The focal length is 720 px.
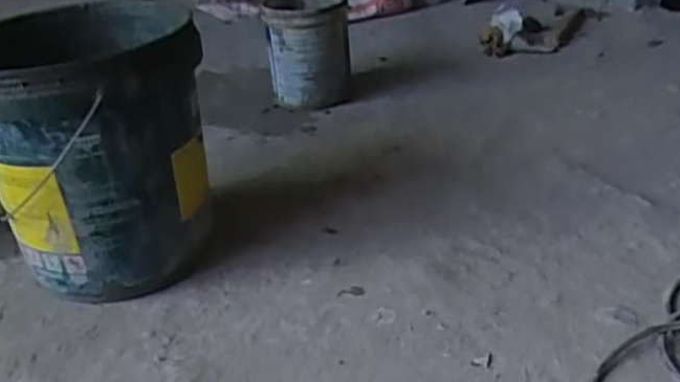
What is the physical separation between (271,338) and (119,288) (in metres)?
0.212

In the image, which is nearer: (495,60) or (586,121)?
(586,121)

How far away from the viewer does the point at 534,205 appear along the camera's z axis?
1030mm

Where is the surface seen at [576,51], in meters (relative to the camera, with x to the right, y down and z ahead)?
(0.512, -0.301, 1.561)

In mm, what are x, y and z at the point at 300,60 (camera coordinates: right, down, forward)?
(-74, -244, 1338)

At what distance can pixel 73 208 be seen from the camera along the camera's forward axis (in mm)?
827

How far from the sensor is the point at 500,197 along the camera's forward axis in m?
1.059

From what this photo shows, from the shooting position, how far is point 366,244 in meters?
0.968

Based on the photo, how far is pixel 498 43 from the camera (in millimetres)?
1530

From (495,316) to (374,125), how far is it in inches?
20.69

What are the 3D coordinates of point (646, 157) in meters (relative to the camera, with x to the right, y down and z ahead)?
(0.487, -0.053, 1.146)

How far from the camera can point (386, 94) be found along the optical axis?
56.51 inches

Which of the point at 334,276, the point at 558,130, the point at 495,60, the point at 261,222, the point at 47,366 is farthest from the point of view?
the point at 495,60

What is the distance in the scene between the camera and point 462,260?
0.946 meters

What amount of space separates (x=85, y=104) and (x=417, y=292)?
1.456 feet

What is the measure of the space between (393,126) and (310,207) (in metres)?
0.269

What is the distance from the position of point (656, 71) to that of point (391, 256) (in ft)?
2.477

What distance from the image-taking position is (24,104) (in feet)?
2.439

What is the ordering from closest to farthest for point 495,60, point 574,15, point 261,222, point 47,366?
point 47,366
point 261,222
point 495,60
point 574,15

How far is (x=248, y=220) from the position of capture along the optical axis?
41.42 inches

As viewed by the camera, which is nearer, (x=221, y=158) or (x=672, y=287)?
(x=672, y=287)

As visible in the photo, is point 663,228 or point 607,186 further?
point 607,186

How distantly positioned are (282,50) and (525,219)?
0.582 meters
